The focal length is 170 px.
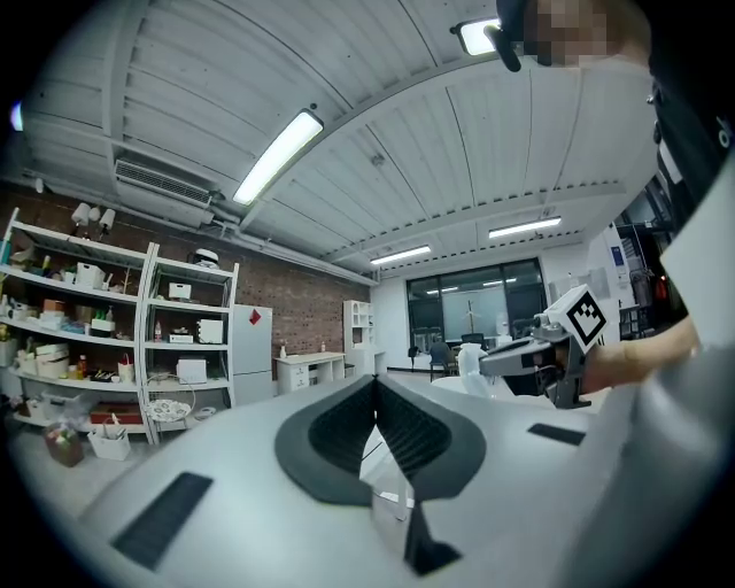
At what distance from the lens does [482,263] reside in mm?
3755

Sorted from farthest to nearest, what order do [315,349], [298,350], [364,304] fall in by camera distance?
[364,304]
[315,349]
[298,350]

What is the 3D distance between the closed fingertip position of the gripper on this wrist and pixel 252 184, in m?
1.896

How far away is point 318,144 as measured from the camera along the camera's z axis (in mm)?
1135

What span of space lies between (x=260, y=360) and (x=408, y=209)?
2.915m

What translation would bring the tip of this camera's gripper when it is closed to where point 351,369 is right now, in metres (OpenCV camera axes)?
(-0.410, 1.639, 3.486)

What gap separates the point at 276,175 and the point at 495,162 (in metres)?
2.429

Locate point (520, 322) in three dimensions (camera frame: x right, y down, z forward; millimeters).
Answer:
(3504, 705, 3276)

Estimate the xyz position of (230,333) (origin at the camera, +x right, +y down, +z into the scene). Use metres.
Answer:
(-1.579, 0.471, 1.620)

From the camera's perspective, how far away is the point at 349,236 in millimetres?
3083

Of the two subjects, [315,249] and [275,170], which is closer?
[275,170]

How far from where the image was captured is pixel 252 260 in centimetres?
257.5

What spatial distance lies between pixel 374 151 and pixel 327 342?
3513 millimetres

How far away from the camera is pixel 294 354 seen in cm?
298.1

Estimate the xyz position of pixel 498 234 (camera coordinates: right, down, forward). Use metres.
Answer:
(1.977, -0.881, 2.246)

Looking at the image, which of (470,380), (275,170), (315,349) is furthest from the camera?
(315,349)

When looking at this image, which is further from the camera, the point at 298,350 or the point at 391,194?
the point at 298,350

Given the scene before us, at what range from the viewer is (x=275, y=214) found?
2.266 m

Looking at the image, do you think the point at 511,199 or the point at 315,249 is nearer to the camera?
the point at 511,199

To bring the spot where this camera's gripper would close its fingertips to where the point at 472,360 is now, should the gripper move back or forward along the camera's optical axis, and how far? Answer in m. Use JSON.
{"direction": "forward", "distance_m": 0.100}

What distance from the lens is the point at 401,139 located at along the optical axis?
4.312 ft

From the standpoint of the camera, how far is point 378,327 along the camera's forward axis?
4.946 metres

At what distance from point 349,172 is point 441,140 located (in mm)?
1016

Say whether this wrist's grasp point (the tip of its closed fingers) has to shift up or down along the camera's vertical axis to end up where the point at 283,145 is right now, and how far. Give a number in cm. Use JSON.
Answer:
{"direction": "up", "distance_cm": 113.2}

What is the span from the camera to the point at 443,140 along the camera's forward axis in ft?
4.210

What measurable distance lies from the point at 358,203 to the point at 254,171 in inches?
55.18

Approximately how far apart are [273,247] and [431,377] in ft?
12.692
